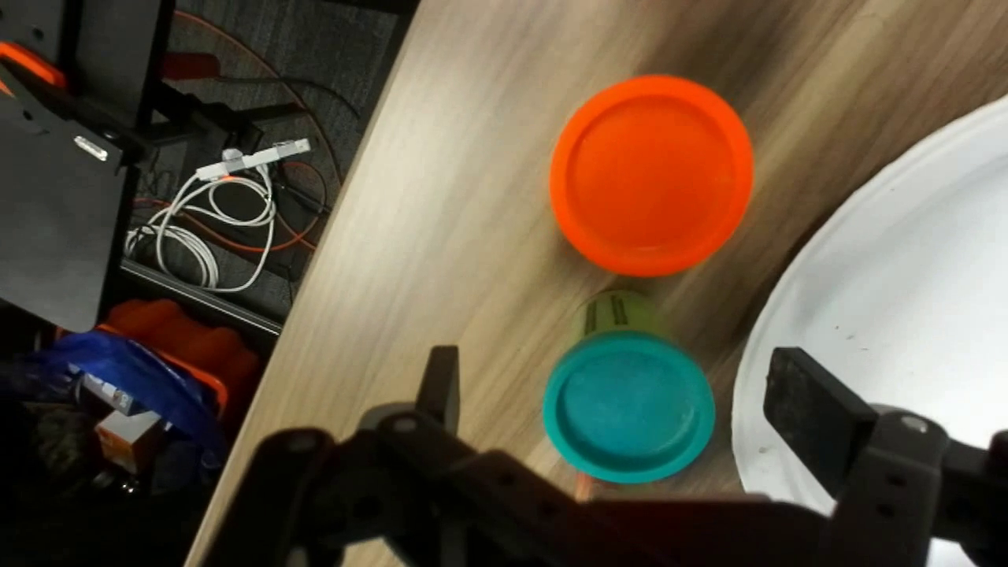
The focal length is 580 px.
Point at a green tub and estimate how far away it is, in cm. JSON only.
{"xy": [629, 405], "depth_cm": 17.7}
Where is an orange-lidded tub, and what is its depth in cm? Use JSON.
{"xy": [652, 178], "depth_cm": 14.9}
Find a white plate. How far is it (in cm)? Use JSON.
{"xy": [906, 315], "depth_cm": 20.4}
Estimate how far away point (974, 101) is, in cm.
17.8
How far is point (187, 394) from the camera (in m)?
1.169
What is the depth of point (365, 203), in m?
0.217
